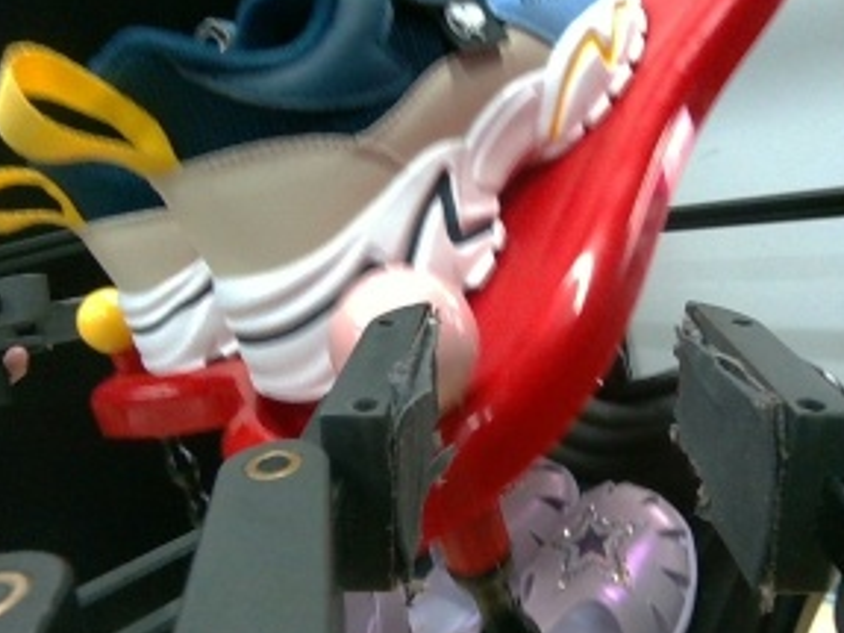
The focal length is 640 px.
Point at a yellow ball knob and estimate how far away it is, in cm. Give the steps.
Pixel: (101, 319)
Edge pixels: (91, 292), (110, 351)
Size in pixels = sqrt((110 - 91)^2 + (351 - 292)^2) = 62 px
Actual size ≈ 3.1 cm
Depth = focal length * actual size / size in pixels = 640 * 3.1 / 62 = 32.0 cm
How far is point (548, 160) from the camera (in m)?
0.22
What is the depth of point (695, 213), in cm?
108.9
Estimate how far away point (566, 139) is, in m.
0.21
